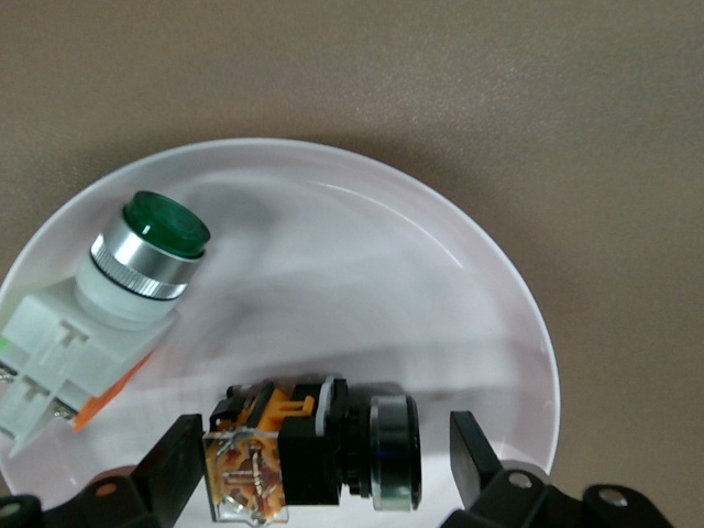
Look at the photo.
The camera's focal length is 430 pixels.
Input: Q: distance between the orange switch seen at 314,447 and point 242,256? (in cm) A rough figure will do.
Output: 6 centimetres
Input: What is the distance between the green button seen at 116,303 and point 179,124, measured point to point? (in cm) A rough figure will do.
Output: 6 centimetres
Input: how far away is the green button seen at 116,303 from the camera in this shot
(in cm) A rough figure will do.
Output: 11 centimetres
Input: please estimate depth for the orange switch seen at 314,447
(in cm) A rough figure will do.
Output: 13 centimetres
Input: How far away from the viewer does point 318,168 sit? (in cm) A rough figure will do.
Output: 12 centimetres
